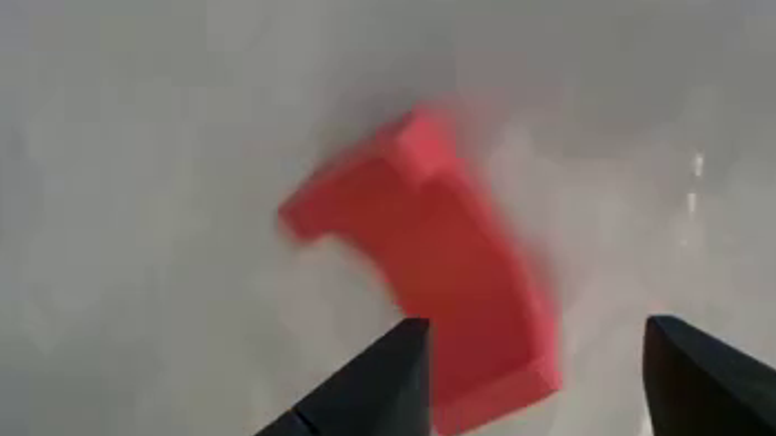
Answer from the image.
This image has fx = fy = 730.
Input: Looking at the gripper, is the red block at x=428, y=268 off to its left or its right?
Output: left
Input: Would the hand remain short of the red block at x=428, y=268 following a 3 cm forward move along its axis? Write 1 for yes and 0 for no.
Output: 1
